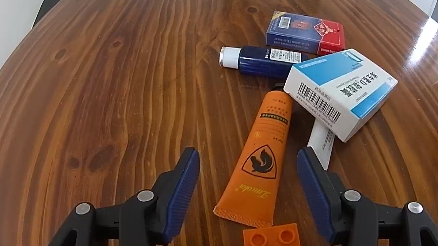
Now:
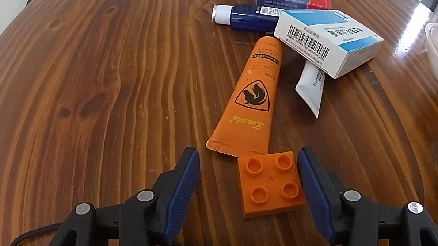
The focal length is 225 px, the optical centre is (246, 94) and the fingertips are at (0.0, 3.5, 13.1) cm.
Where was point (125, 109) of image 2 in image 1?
[134, 165]
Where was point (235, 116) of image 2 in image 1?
[241, 184]
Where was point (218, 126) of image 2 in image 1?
[224, 194]
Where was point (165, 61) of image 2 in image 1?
[171, 113]
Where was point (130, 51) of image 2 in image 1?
[136, 98]
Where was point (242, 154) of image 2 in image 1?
[247, 222]
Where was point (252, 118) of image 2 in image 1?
[258, 187]
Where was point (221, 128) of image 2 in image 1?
[227, 196]
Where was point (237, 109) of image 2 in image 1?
[244, 177]
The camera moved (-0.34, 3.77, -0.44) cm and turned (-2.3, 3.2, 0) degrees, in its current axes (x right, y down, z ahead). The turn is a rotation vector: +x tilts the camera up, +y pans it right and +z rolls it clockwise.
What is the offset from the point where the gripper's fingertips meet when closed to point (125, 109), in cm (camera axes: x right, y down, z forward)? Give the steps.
Same point in image 1: (134, 165)
Lens distortion: too large to triangulate
Depth ≈ 15.2 cm
Right of the camera ≈ -9.1 cm
Down from the camera ≈ 1.1 cm
From the fingertips = (right, down, depth) − fingertips = (-9.1, 1.1, 15.2) − (0.0, 3.5, 13.1) = (-9.1, -2.4, 2.1) cm
Would the fingertips close on that exact spot? no
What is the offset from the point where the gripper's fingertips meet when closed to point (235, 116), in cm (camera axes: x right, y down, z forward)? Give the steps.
Same point in image 1: (241, 184)
Lens distortion: too large to triangulate
Depth ≈ 14.0 cm
Right of the camera = (x − centre x) × depth / focal length = (235 − 246) × 14.0 / 225 = -0.7 cm
Down from the camera = (y − centre y) × depth / focal length = (116 − 94) × 14.0 / 225 = 1.4 cm
From the fingertips = (right, down, depth) − fingertips = (-0.7, 1.4, 14.0) − (0.0, 3.5, 13.1) = (-0.7, -2.1, 0.9) cm
Would the fingertips close on that exact spot? maybe
